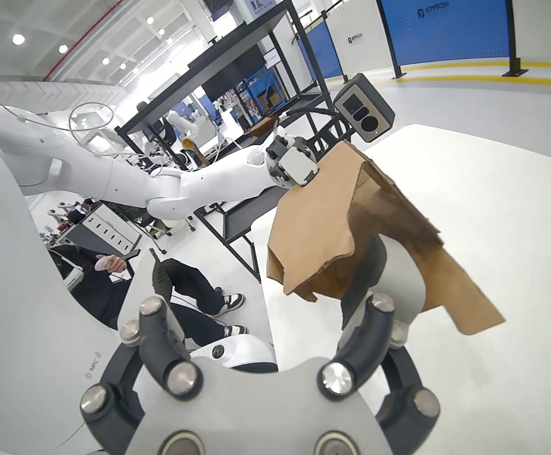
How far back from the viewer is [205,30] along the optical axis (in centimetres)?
386.5

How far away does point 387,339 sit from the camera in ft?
0.216

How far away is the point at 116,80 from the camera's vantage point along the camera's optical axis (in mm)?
4327

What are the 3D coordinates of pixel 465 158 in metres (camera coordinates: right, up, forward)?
(0.428, 0.155, 0.411)

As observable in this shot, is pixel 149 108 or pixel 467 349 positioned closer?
pixel 467 349

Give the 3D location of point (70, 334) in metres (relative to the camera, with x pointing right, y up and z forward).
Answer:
(-0.273, -0.144, 0.278)

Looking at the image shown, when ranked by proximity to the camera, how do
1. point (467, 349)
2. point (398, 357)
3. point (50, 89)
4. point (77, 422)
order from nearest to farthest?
point (398, 357)
point (467, 349)
point (77, 422)
point (50, 89)

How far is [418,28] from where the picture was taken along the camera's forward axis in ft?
6.208

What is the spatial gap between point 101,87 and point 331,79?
483.1cm

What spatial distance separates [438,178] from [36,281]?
69.9 centimetres

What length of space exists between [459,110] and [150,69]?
5732mm

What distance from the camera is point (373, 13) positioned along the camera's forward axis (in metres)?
2.251

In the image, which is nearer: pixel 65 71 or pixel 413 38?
pixel 413 38

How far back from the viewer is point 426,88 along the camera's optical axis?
2.052 m

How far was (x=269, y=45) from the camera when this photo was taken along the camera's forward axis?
3317 millimetres

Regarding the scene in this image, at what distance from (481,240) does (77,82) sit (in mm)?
6284

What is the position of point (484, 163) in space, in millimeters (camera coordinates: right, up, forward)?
(436, 134, 376)

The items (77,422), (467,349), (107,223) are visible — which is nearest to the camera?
(467,349)

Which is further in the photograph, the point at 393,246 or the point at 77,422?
the point at 77,422

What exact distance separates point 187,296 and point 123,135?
2.449ft

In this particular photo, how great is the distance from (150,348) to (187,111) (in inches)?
166.72

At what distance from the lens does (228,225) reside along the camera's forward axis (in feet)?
3.635

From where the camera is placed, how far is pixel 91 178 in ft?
1.209
